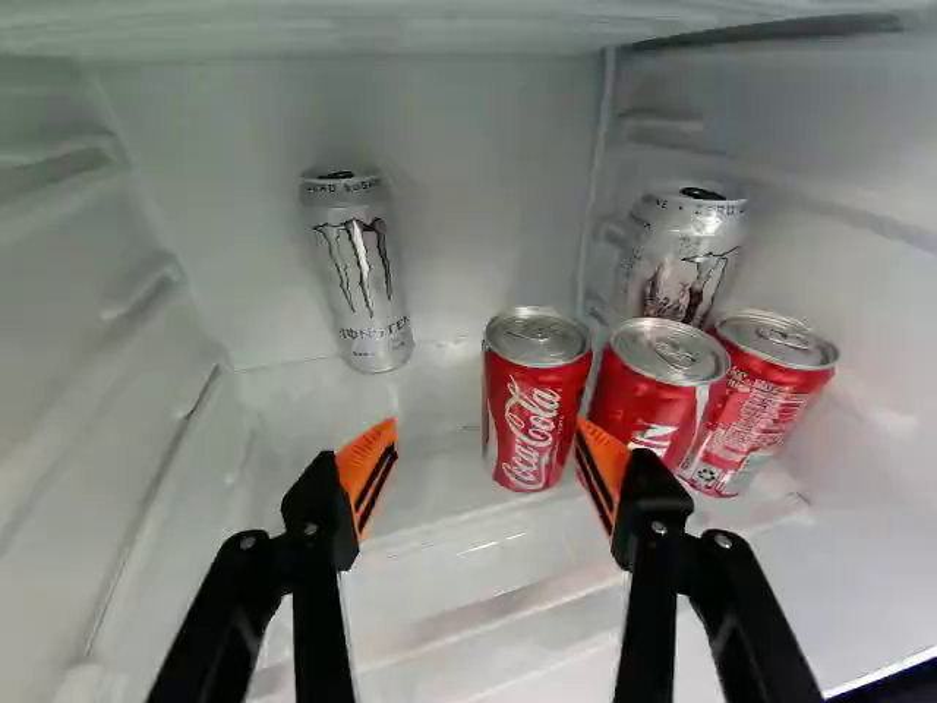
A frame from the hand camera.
Input: Sweeping a ruler's edge top-to-bottom across the picture, which object does it meet first, the red drink can near (538, 350) or the silver can near (346, 204)?
Output: the silver can
Input: If a cursor moved straight across the picture from left to right, would it pass the silver can near (346, 204) before the red drink can near (538, 350)?
Output: yes
Input: If this photo were rotated 180 degrees, would the silver can near (346, 204) end up to the right or left of the red drink can near (538, 350)?
Output: right
